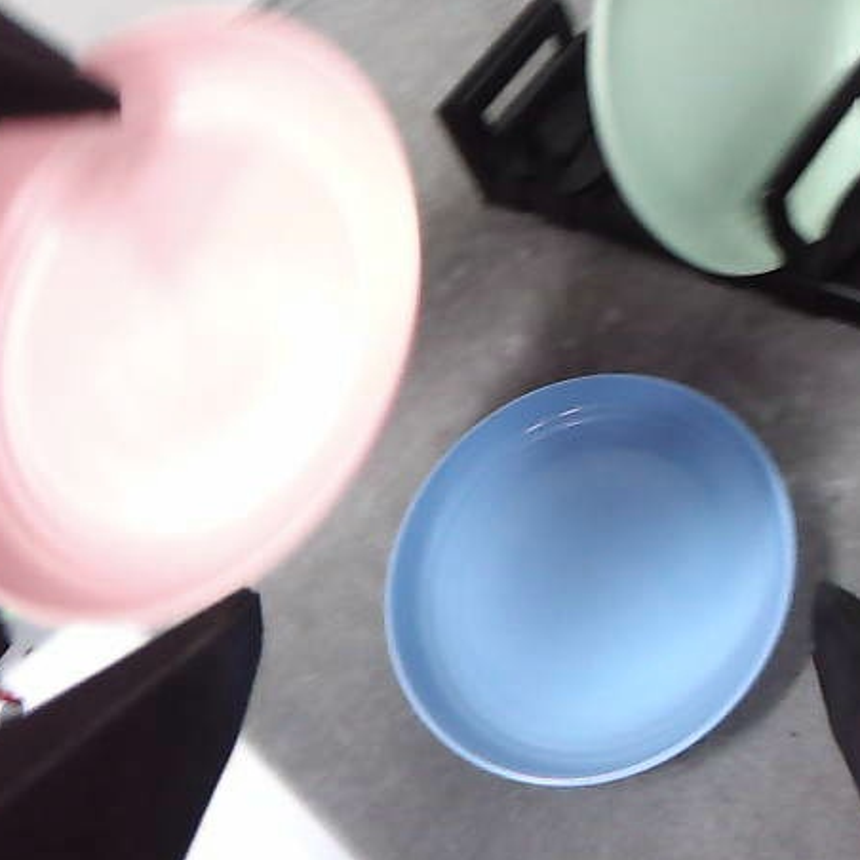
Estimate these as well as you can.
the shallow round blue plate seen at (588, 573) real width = 0.20m
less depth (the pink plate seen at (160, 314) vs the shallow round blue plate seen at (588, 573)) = The pink plate
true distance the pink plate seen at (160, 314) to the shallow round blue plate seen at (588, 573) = 0.22m
